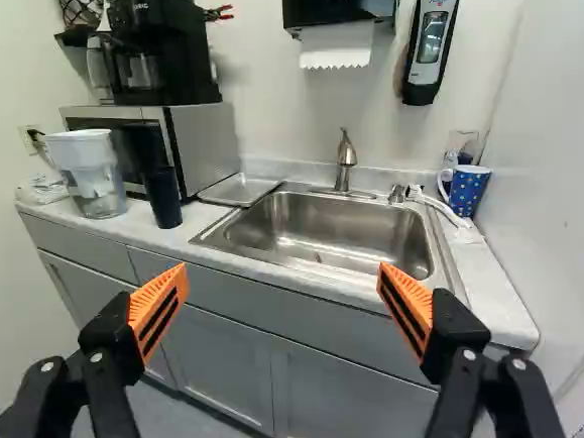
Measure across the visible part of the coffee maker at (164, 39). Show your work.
Physical span ≈ 35.3 cm
Edge pixels: (104, 53), (205, 31)
Span in pixels = sqrt((205 - 104)^2 + (53 - 31)^2) = 103 px
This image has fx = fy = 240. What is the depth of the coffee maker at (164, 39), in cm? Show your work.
Depth = focal length * physical span / span in pixels = 240 * 35.3 / 103 = 82.3 cm
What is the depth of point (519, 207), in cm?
48.8
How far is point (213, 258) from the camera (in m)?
0.573
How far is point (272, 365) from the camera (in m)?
0.671
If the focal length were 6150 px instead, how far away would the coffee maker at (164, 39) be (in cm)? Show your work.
Depth = focal length * physical span / span in pixels = 6150 * 35.3 / 103 = 2107.7 cm
